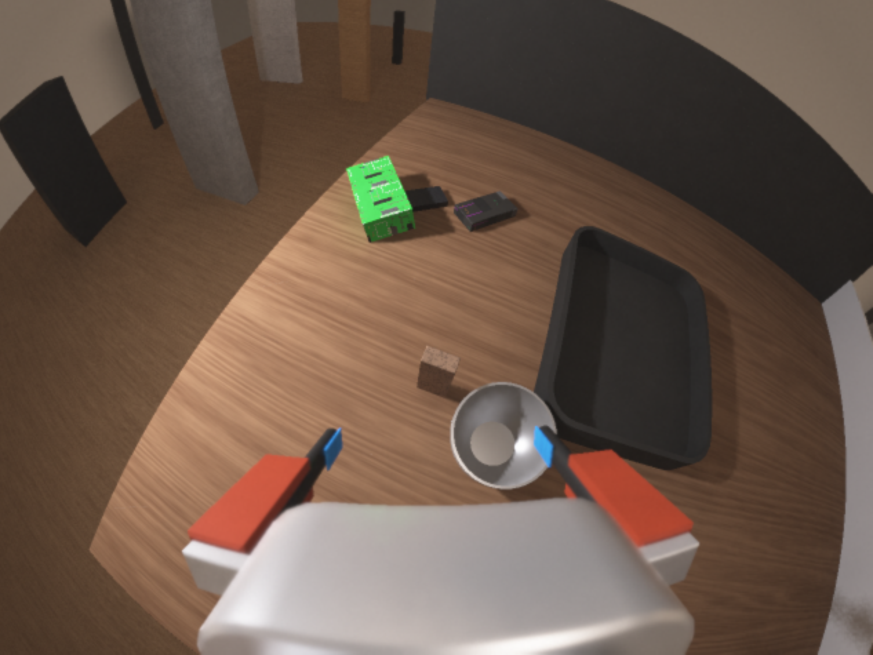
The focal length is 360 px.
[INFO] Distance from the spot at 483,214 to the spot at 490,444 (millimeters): 351 mm
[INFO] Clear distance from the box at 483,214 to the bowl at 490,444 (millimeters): 271 mm
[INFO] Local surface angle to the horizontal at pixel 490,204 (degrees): 0°
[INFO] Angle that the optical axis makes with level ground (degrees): 61°
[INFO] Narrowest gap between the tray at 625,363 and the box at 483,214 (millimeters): 103 mm
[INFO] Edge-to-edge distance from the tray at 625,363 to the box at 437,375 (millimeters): 105 mm
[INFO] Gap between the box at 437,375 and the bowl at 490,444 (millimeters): 21 mm
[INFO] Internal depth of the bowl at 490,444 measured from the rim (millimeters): 53 mm
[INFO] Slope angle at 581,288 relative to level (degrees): 0°
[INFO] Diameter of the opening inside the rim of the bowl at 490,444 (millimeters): 106 mm
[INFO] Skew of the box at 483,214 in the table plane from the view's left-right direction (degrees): 31°
